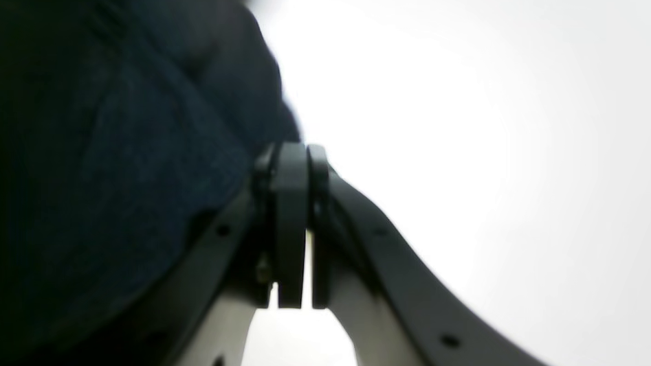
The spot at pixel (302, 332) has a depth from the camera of 7.7 inches.
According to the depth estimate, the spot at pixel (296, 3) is 7.2 inches from the camera.
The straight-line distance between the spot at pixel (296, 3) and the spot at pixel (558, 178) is 6.7 inches.
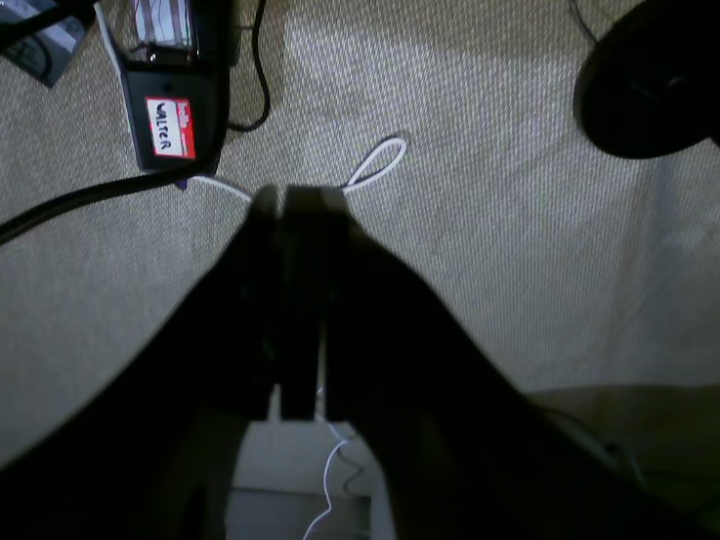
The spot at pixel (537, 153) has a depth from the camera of 23.6 inches.
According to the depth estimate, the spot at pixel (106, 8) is 17.9 inches from the camera.
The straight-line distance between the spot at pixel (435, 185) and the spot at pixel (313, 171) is 5.5 inches.
